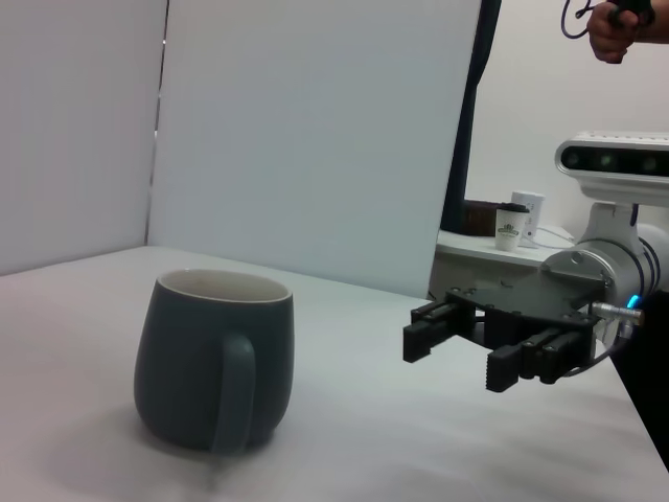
How far apart are the paper cup at pixel [510, 224] and the spot at pixel [30, 160] in real space, point to point (mm)? Straight line: 1508 mm.
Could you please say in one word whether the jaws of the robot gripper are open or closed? Open
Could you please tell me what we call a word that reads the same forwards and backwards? A palindrome
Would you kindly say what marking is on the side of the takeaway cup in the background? A dark printed logo
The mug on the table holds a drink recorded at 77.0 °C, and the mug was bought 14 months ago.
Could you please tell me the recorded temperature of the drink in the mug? The drink's recorded temperature is 77.0 °C.
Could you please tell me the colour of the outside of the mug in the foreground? Dark grey-blue
